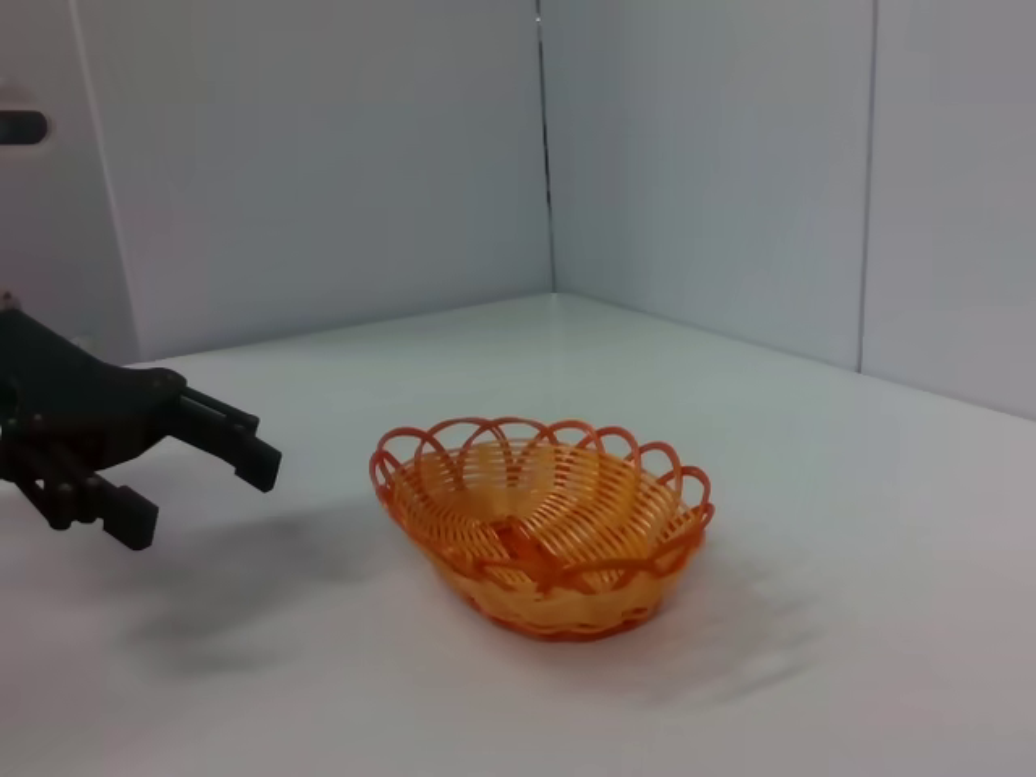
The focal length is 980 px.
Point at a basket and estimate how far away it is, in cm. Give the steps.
Location: (556, 534)
Endpoints: (397, 521), (702, 538)
Span in pixels = sqrt((702 - 397)^2 + (538 - 521)^2) = 305 px
Physical span: about 12.5 cm
Distance from the camera = focal length * physical span / span in pixels = 980 * 12.5 / 305 = 40.2 cm
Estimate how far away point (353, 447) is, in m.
0.596
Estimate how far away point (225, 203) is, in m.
0.849
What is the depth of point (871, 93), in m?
0.635
